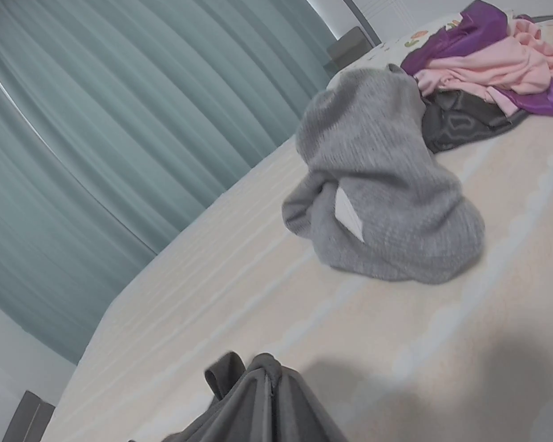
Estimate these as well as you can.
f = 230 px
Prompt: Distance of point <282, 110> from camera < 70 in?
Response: yep

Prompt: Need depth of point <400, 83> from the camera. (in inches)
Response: approx. 7.2 in

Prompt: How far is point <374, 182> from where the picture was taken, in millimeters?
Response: approx. 148 mm

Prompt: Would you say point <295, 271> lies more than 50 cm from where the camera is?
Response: nope

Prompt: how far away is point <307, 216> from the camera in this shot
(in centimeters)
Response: approx. 27.9 cm

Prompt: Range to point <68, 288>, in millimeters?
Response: approx. 1277 mm

